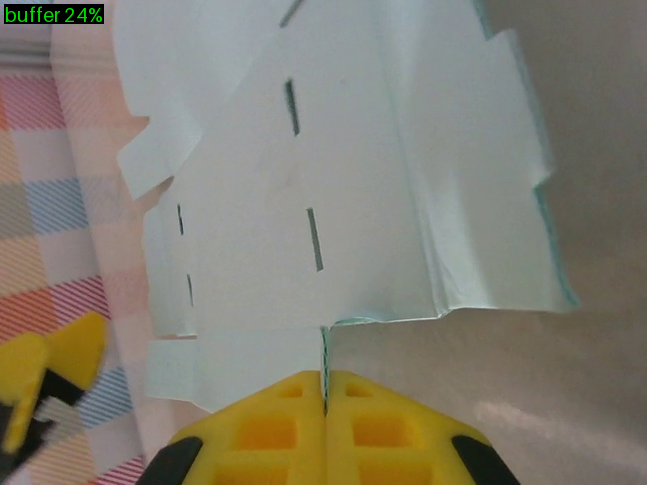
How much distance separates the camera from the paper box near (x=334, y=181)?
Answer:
about 5.0 inches
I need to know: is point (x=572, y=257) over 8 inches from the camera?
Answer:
nope
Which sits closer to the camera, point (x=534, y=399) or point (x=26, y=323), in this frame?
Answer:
point (x=534, y=399)
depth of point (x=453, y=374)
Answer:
about 4.2 inches
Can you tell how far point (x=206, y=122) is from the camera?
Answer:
about 7.9 inches
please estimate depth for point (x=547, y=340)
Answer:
about 3.3 inches
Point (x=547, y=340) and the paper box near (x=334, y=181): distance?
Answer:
about 2.9 inches
